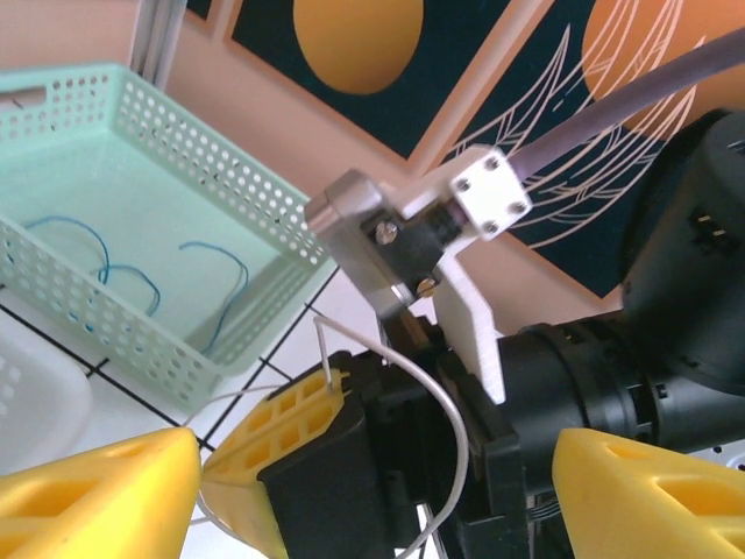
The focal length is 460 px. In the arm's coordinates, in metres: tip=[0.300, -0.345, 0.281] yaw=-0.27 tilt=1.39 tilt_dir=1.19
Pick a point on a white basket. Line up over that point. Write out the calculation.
White basket: pixel (44, 389)
Spot straight below the gripper: below the picture
Offset right in the picture ≈ -0.097 m
Offset up in the picture ≈ 0.095 m
Picture right, in the arm's axes = (cos(yaw), sin(yaw)) = (cos(-0.27), sin(-0.27)) = (0.964, -0.267)
Picture up, in the arm's axes = (-sin(yaw), cos(yaw)) = (0.267, 0.964)
Move = offset right × picture right + offset up × picture up = -0.097 × (0.964, -0.267) + 0.095 × (0.267, 0.964) = (-0.068, 0.117) m
Target = tip + move = (0.300, -0.345) + (-0.068, 0.117) = (0.232, -0.228) m
Distance to move = √((-0.068)² + 0.117²) = 0.135 m
Lined up before the move (within 0.02 m)? 0.135 ≥ 0.02, so no
